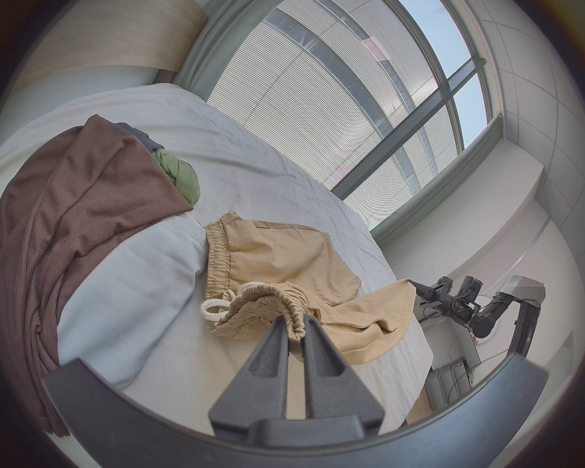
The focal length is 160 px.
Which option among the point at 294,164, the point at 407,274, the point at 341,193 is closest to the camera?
the point at 294,164

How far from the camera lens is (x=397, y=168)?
1.33 m

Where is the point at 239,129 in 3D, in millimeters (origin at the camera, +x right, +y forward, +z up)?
(-287, 736, 568)

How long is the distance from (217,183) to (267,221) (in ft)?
0.50

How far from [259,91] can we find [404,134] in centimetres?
122.4

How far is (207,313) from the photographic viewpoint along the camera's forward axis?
0.472 feet

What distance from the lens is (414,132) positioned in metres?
1.03

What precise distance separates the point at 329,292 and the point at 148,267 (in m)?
0.34

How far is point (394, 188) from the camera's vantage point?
1.49 meters

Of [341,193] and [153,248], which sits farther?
[341,193]

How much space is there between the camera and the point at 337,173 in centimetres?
137.9

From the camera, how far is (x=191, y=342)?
14.0 cm

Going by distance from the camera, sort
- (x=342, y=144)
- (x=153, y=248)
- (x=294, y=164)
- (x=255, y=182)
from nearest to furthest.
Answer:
(x=153, y=248) → (x=255, y=182) → (x=294, y=164) → (x=342, y=144)

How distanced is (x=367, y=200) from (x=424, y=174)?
32.38 inches

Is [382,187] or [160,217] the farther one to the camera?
[382,187]

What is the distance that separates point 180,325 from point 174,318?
0.01 m

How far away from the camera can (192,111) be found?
0.50 m

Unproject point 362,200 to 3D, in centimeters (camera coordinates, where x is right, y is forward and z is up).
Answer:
(72.6, 153.9, 35.4)

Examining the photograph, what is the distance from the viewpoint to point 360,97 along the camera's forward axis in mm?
928

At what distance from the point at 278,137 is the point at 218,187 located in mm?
953

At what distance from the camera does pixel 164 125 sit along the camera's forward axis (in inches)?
12.41

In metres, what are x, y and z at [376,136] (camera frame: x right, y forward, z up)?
(0.747, 1.167, 0.870)
